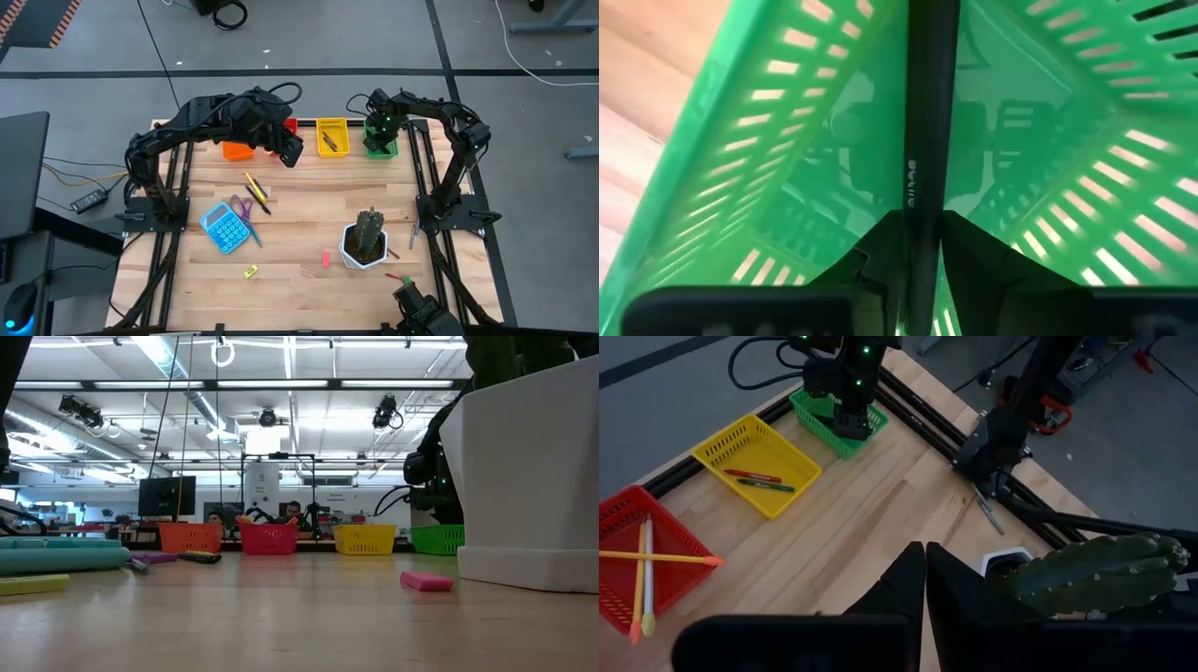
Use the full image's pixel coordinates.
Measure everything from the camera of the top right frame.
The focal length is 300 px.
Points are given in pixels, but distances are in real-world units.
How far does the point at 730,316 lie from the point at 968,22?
0.333 feet

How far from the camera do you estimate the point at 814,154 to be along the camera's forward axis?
0.116 meters

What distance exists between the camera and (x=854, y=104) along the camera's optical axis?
0.358ft

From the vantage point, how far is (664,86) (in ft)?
0.366

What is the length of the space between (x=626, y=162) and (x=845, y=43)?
0.103 m

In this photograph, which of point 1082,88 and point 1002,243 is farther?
point 1082,88

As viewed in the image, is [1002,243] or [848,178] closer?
[1002,243]

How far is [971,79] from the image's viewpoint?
0.347ft

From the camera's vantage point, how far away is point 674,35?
0.346 feet

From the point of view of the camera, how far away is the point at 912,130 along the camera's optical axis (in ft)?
0.287

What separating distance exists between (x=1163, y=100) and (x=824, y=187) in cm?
12.1

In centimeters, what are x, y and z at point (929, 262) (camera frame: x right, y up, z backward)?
(1.1, -3.0, -9.6)

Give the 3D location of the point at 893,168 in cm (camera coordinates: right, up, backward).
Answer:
(-0.1, 0.0, -11.8)

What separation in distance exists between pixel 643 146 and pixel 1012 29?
0.146 m

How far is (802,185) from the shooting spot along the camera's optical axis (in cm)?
12.1

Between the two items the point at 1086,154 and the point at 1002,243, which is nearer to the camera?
the point at 1002,243

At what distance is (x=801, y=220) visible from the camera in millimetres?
127
